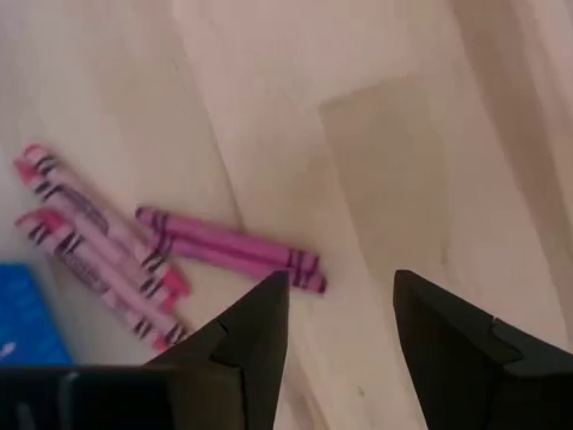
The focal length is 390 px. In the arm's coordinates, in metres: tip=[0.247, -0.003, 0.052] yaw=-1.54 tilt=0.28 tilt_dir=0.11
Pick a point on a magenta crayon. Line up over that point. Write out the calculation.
Magenta crayon: pixel (281, 256)
Going straight down, the gripper lands at: (336, 246)
Offset right in the picture ≈ -0.024 m
Offset up in the picture ≈ -0.003 m
Picture right, in the arm's axes = (cos(yaw), sin(yaw)) = (cos(-1.54), sin(-1.54)) = (0.031, -1.000)
Picture up, in the arm's axes = (-sin(yaw), cos(yaw)) = (1.000, 0.031)
Move = offset right × picture right + offset up × picture up = -0.024 × (0.031, -1.000) + (-0.003) × (1.000, 0.031) = (-0.004, 0.024) m
Target = tip + move = (0.247, -0.003) + (-0.004, 0.024) = (0.243, 0.021) m
Distance to move = √((-0.004)² + 0.024²) = 0.024 m
Lined up to begin with (within 0.02 m)? 0.024 ≥ 0.02, so no
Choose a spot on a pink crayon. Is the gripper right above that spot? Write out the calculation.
Pink crayon: pixel (44, 161)
Going straight down, the gripper lands at: (336, 246)
Offset right in the picture ≈ -0.125 m
Offset up in the picture ≈ 0.037 m
Picture right, in the arm's axes = (cos(yaw), sin(yaw)) = (cos(-1.54), sin(-1.54)) = (0.031, -1.000)
Picture up, in the arm's axes = (-sin(yaw), cos(yaw)) = (1.000, 0.031)
Move = offset right × picture right + offset up × picture up = -0.125 × (0.031, -1.000) + 0.037 × (1.000, 0.031) = (0.033, 0.126) m
Target = tip + move = (0.247, -0.003) + (0.033, 0.126) = (0.280, 0.123) m
Distance to move = √(0.033² + 0.126²) = 0.130 m
Lined up (within 0.02 m)? 0.130 ≥ 0.02, so no
